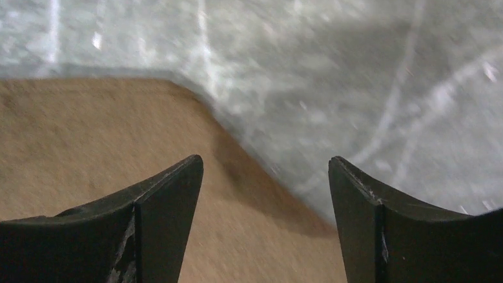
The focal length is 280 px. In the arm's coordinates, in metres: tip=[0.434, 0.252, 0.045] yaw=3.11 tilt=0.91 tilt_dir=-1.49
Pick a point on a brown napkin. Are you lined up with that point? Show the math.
Brown napkin: at (93, 134)
Where the gripper would land if lowered vertically: (274, 157)
Offset right in the image ≈ -0.128 m
Offset up in the image ≈ 0.014 m
Image right, in the arm's axes = (cos(yaw), sin(yaw)) = (cos(3.11), sin(3.11)) = (-1.000, 0.032)
Image up, in the arm's axes = (-sin(yaw), cos(yaw)) = (-0.032, -1.000)
Move = offset right × image right + offset up × image up = -0.128 × (-1.000, 0.032) + 0.014 × (-0.032, -1.000) = (0.128, -0.018) m
Goal = tip + move = (0.434, 0.252) + (0.128, -0.018) = (0.562, 0.234) m
Distance to move = √(0.128² + (-0.018)²) = 0.129 m
Lined up (within 0.02 m)? 0.129 ≥ 0.02, so no
